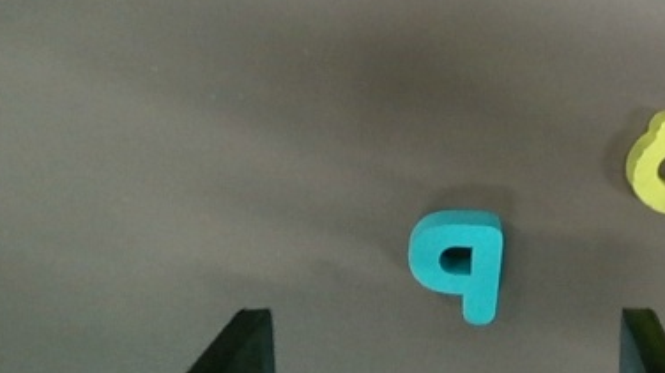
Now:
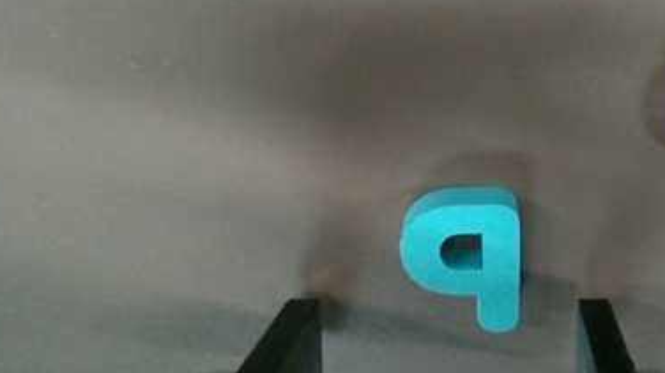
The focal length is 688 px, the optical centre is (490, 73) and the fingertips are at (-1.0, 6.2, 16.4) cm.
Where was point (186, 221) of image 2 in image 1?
[237, 220]
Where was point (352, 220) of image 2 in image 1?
[370, 227]
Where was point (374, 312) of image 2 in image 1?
[377, 303]
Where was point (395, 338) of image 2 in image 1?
[392, 325]
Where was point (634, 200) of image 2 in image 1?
[590, 231]
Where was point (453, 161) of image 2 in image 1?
[453, 188]
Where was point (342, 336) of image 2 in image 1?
[350, 321]
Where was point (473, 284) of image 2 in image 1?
[462, 286]
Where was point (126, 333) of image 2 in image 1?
[177, 306]
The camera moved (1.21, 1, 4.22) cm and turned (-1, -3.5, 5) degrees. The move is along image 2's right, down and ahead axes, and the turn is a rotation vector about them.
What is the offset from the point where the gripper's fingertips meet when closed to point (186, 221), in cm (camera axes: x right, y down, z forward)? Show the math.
Match in image 1: (237, 220)
Lens distortion: small
Without the rotation = (237, 220) rotated by (1, 3.5, -5) degrees = (297, 224)
Disparity in x = 297 − 186 = 111 px
Pixels from centre = 297 − 490 = -193 px
Depth = (focal length × move right − pixels from centre × move ahead) ÷ disparity = (688 × 1.21 − (-193) × 4.22) ÷ 111 = (832.48 − (-814.46)) ÷ 111 = 1646.94 ÷ 111 = 14.8 cm
Right of the camera = (x − centre x) × depth ÷ focal length = (186 − 490) × 14.8 ÷ 688 = -6.5 cm
Down from the camera = (y − centre y) × depth ÷ focal length = (221 − 73) × 14.8 ÷ 688 = 3.2 cm
Offset = (right, down, depth) − fingertips = (-6.5, 3.2, 14.8) − (-1.0, 6.2, 16.4) = (-5.5, -3.0, -1.6) cm
Is that point where the fingertips would close? no
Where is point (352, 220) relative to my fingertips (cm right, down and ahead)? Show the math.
Match in image 1: (370, 227)
Lens distortion: small
Without the rotation = (370, 227) rotated by (1, 3.5, -5) degrees = (426, 221)
Disparity in x = 426 − 352 = 74 px
Pixels from centre = 426 − 490 = -64 px
Depth = (focal length × move right − pixels from centre × move ahead) ÷ disparity = (688 × 1.21 − (-64) × 4.22) ÷ 74 = (832.48 − (-270.08)) ÷ 74 = 1102.56 ÷ 74 = 14.9 cm
Right of the camera = (x − centre x) × depth ÷ focal length = (352 − 490) × 14.9 ÷ 688 = -3.0 cm
Down from the camera = (y − centre y) × depth ÷ focal length = (220 − 73) × 14.9 ÷ 688 = 3.2 cm
Offset = (right, down, depth) − fingertips = (-3.0, 3.2, 14.9) − (-1.0, 6.2, 16.4) = (-2.0, -3.0, -1.5) cm
Is that point where the fingertips would close? no
